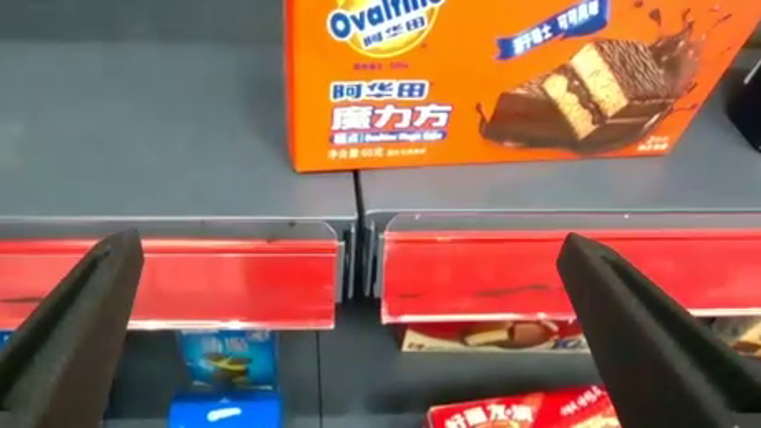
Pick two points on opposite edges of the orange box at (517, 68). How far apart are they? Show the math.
True span ≈ 17.5 cm
Edge pixels: (287, 68), (725, 68)
Apparent span = 725 - 287 = 438 px
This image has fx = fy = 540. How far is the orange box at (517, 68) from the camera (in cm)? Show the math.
Distance = focal length · true span / apparent span = 540 · 17.5 / 438 = 21.6 cm
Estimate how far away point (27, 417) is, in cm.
7.4
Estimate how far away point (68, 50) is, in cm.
29.9
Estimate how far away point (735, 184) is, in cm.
24.0
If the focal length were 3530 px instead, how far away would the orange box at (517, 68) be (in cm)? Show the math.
Distance = focal length · true span / apparent span = 3530 · 17.5 / 438 = 141.0 cm
